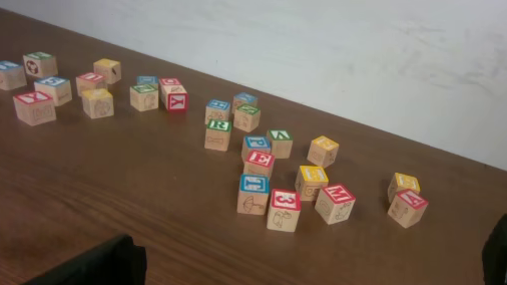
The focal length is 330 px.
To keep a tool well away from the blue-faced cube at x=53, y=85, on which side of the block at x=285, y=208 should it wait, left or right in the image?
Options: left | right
right
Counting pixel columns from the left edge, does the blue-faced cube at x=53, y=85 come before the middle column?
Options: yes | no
yes
